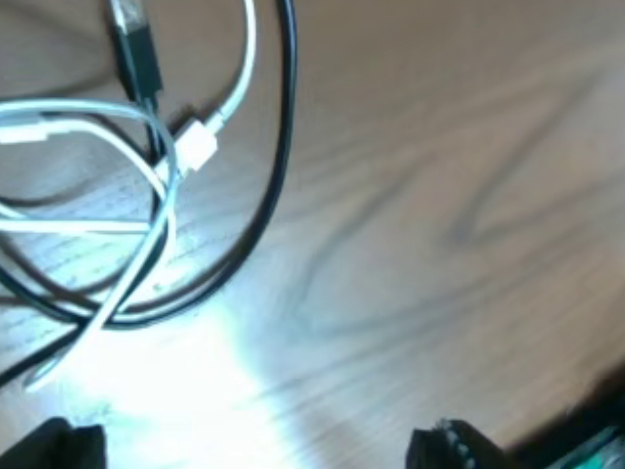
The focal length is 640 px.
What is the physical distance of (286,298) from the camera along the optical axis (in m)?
0.293

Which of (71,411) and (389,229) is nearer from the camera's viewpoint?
(71,411)

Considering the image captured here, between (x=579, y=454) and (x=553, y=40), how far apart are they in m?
0.243

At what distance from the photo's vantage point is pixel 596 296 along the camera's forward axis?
1.255 feet

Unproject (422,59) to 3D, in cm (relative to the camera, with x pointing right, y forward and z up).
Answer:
(4.8, 28.2, 7.6)

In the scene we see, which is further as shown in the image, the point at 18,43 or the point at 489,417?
the point at 489,417

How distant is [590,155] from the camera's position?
13.52 inches

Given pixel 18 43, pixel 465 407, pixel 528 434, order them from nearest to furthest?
pixel 18 43 → pixel 465 407 → pixel 528 434

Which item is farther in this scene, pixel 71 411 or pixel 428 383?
pixel 428 383

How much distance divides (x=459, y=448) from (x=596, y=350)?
35.0 centimetres

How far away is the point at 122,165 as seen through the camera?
9.48 inches

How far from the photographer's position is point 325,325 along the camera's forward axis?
307 millimetres

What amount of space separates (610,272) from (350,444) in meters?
0.180

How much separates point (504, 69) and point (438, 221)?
0.077 metres

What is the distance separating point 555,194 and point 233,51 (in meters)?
0.191

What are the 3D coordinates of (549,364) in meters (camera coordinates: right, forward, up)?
(0.138, 0.386, -0.076)

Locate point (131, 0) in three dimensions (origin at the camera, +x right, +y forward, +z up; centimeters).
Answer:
(-6.4, 21.8, 8.2)

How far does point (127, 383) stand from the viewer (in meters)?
0.273

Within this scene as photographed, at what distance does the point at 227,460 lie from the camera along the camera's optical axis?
31.0 cm

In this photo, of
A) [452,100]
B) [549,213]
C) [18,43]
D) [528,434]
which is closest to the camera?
[18,43]

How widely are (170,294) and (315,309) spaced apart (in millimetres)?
71

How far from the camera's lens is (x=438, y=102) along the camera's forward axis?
0.293 m

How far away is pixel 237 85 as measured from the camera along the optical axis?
250 mm
